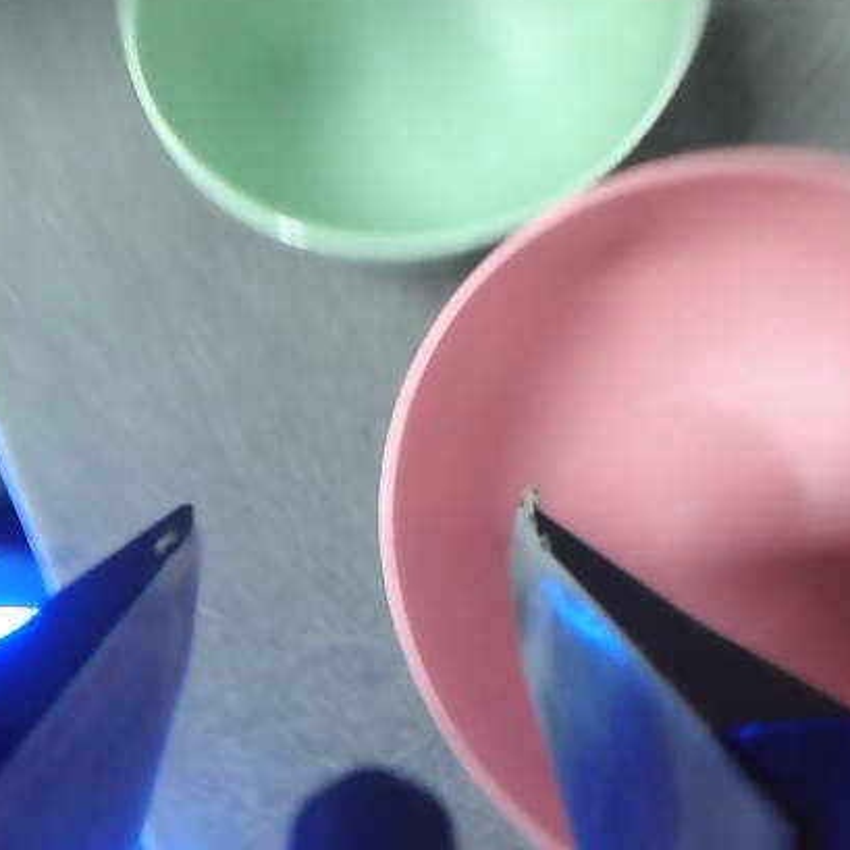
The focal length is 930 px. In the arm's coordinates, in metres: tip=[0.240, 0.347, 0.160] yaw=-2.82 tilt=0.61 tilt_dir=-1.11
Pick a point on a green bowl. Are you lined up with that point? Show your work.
Green bowl: pixel (393, 50)
Spot straight below the gripper: (381, 541)
Offset right in the picture: about 0.000 m
Offset up in the picture: about 0.151 m
Picture right, in the arm's axes = (cos(yaw), sin(yaw)) = (cos(-2.82), sin(-2.82)) = (-0.949, -0.316)
Picture up, in the arm's axes = (-sin(yaw), cos(yaw)) = (0.316, -0.949)
Move = offset right * picture right + offset up * picture up = 0.000 * (-0.949, -0.316) + 0.151 * (0.316, -0.949) = (0.048, -0.143) m
New position = tip + move = (0.240, 0.347) + (0.048, -0.143) = (0.288, 0.204) m
Distance to move = sqrt(0.048^2 + (-0.143)^2) = 0.151 m
Lined up (within 0.02 m)? 0.151 >= 0.02, so no
